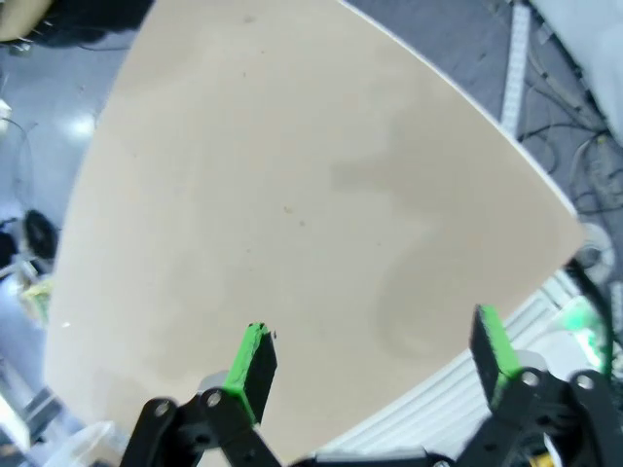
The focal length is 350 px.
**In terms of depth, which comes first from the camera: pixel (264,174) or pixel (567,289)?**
Pixel (264,174).

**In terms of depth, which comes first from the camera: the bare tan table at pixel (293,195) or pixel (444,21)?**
The bare tan table at pixel (293,195).

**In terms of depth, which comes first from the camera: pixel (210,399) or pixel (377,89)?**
Pixel (210,399).

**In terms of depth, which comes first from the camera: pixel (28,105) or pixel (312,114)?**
Pixel (312,114).

